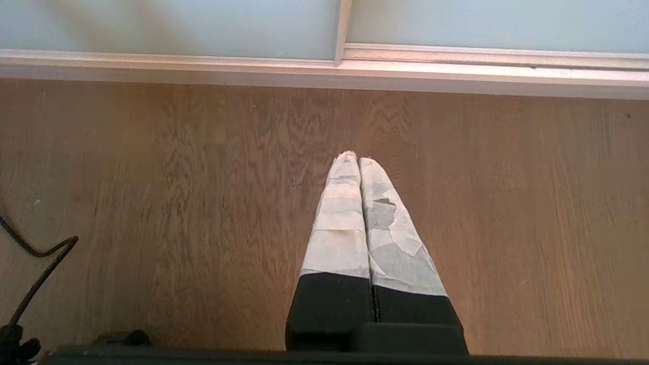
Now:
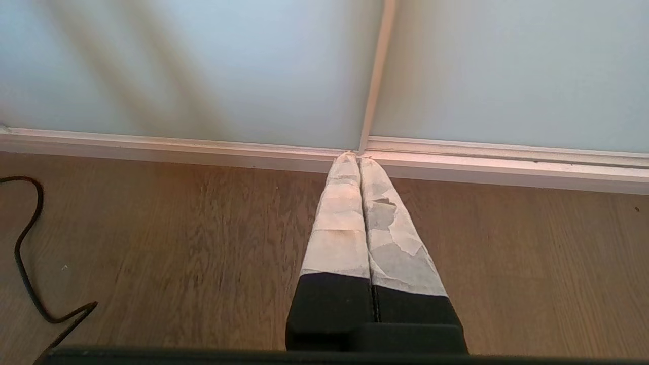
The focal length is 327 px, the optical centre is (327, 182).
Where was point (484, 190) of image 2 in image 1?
[476, 100]
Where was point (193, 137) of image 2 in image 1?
[151, 51]
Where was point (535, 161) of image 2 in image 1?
[533, 67]
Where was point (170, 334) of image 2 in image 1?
[160, 260]
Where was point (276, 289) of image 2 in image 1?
[262, 212]
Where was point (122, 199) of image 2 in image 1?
[85, 127]
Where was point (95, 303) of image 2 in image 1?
[76, 238]
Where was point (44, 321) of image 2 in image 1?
[29, 255]
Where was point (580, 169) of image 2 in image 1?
[578, 74]
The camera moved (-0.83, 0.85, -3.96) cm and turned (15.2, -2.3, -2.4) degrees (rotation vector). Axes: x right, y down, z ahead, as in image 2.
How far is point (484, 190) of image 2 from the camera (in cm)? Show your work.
Same point in image 1: (476, 100)
Lens distortion: small
Without the rotation = (476, 100) rotated by (-15.2, 2.3, 2.4) degrees = (489, 194)
Disparity in x = 489 - 484 = 5 px, too small to triangulate
Depth ≈ 80.9 cm
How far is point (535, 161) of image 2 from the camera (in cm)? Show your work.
Same point in image 1: (533, 67)
Lens distortion: small
Without the rotation = (533, 67) rotated by (-15.2, 2.3, 2.4) degrees = (543, 165)
Disparity in x = 543 - 535 = 8 px, too small to triangulate
Depth ≈ 74.7 cm
